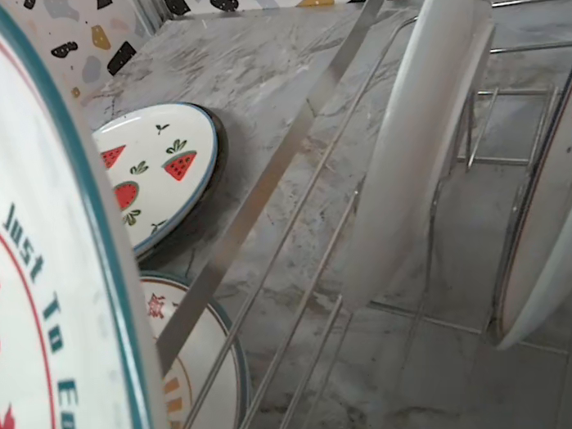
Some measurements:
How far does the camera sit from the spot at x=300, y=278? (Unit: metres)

0.393m

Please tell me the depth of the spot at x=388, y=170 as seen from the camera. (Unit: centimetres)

22.1cm

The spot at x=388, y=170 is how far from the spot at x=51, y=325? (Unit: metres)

0.147m

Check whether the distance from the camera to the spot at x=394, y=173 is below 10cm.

no

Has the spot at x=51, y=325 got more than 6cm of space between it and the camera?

yes

